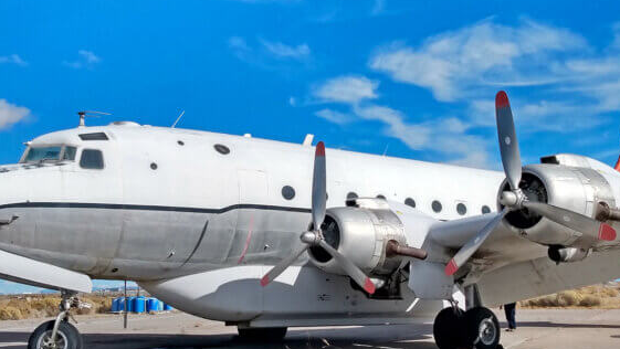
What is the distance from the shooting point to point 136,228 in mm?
11078

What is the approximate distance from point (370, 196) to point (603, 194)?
467cm

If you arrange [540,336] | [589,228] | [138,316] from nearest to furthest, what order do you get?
[589,228] → [540,336] → [138,316]

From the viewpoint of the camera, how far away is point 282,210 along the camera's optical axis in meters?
12.7

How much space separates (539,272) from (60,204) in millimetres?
8338

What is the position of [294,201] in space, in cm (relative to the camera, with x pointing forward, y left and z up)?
(1293, 27, -47)

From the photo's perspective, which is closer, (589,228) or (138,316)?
(589,228)

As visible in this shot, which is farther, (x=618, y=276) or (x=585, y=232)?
(x=618, y=276)

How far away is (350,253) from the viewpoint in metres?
11.1

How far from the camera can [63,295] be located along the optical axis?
416 inches

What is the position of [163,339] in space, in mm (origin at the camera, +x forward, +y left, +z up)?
(16880, 3379, -3798)

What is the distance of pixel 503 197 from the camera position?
994cm

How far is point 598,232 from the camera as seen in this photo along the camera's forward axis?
965cm

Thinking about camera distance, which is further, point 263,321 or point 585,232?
point 263,321

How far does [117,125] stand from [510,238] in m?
6.62

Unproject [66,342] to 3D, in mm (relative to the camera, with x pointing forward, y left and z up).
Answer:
(10285, 3421, -2373)

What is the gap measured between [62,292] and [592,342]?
33.3 ft

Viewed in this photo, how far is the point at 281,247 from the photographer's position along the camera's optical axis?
12695mm

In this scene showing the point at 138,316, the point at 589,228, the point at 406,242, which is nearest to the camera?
the point at 589,228

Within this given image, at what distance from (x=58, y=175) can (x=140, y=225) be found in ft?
4.71

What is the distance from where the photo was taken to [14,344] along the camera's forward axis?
16211mm

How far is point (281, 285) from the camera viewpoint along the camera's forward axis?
12.6 metres

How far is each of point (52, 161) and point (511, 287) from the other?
8488mm
